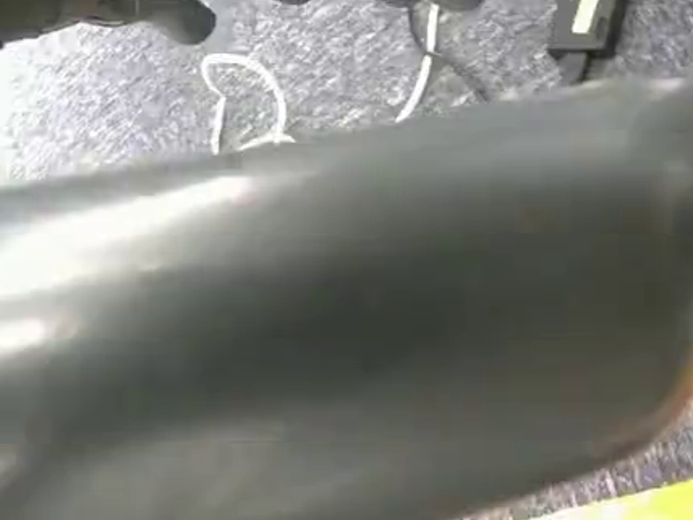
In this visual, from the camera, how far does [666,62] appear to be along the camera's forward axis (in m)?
0.596

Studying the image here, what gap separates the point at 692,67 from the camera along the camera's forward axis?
58.1cm

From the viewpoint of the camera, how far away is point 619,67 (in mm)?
620

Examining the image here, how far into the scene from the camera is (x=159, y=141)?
39.62 inches

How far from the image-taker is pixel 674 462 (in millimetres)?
518

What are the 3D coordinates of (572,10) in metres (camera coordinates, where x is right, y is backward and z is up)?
(0.202, -0.642, 0.223)

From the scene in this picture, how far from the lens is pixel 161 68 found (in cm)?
104.7

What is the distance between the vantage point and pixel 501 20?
0.710 meters

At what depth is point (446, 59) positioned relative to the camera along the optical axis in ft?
2.424

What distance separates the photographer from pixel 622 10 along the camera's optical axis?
0.629m

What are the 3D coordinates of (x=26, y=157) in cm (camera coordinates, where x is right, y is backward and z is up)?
(-57.2, -121.4, 18.2)
